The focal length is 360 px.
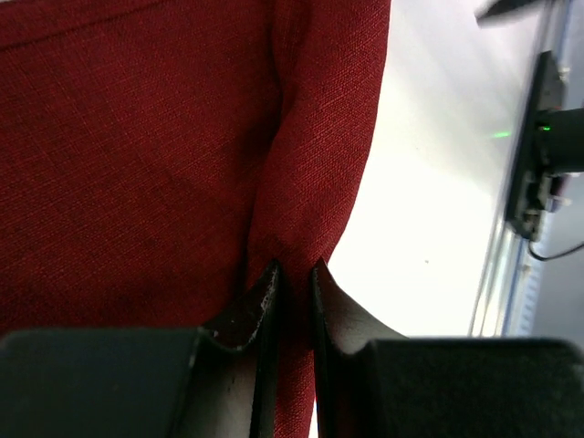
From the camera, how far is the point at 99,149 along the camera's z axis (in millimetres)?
117

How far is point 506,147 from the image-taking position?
0.338m

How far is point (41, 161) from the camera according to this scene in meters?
0.107

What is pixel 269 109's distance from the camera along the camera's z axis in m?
0.157

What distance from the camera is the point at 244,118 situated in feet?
0.492

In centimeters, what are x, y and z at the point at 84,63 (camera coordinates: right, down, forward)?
(-6.8, -5.0, 11.3)

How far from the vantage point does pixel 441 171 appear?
0.855 ft

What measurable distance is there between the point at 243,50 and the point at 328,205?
0.075 meters

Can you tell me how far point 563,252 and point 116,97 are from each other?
0.525 metres

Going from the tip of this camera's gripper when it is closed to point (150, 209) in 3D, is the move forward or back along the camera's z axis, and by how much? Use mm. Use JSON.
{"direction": "back", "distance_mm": 23}

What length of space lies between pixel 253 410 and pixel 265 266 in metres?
0.079

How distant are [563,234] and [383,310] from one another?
1.193 feet

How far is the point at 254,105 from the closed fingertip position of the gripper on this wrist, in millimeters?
70

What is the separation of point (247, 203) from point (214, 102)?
4.2cm

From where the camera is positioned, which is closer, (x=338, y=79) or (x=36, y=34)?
(x=36, y=34)

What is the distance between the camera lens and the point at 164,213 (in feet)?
0.427

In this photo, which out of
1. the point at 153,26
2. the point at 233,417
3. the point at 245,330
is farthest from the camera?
the point at 153,26

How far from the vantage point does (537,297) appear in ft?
1.301

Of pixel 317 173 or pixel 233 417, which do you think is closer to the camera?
pixel 233 417

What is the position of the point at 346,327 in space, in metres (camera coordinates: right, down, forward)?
(0.011, 0.024, 0.082)

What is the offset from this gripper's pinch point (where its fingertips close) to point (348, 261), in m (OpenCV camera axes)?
(0.030, 0.004, 0.050)

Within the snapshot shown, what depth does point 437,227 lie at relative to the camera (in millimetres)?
261

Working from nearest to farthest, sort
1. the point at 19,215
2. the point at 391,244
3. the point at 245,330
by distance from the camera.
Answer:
the point at 245,330 → the point at 19,215 → the point at 391,244

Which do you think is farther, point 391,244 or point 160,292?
point 391,244

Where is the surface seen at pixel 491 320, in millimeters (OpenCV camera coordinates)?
(176, 90, 320)

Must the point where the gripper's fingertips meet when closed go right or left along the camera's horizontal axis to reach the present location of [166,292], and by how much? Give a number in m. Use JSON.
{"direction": "left", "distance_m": 0.047}
